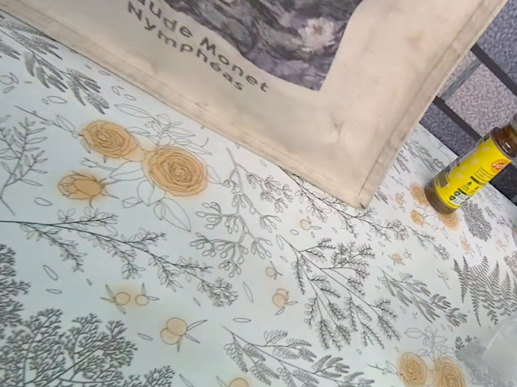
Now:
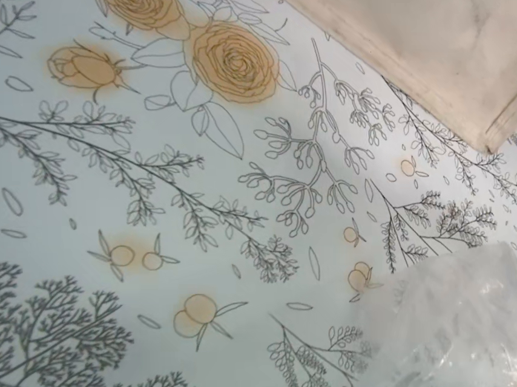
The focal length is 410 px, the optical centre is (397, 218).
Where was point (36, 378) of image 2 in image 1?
[81, 374]
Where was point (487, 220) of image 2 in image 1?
[367, 253]
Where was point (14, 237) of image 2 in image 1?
[54, 293]
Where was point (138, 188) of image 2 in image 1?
[126, 256]
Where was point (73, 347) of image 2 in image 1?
[100, 355]
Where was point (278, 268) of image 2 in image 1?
[224, 297]
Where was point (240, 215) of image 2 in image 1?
[194, 266]
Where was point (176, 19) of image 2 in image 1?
[134, 148]
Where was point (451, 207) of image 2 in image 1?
[340, 247]
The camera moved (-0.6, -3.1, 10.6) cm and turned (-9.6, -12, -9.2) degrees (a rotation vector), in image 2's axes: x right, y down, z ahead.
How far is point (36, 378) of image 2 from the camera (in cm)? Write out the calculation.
In image 1: (81, 374)
Lens distortion: small, but non-square pixels can throw off triangulation
Depth ≈ 11.8 cm
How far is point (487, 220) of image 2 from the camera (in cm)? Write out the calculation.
In image 1: (367, 253)
Lens distortion: small
With the camera's turn undone = (367, 253) rotated by (9.6, 12, 9.2) degrees = (453, 186)
Shift in x = 453 - 487 = -34 px
Pixels from centre = 453 - 397 = 56 px
Depth = (focal length * move right - pixels from centre * move ahead) / shift = (410 * (-0.6) - 56 * 10.6) / (-34) = (-246 - 593.6) / (-34) = -839.6 / (-34) = 24.7 cm
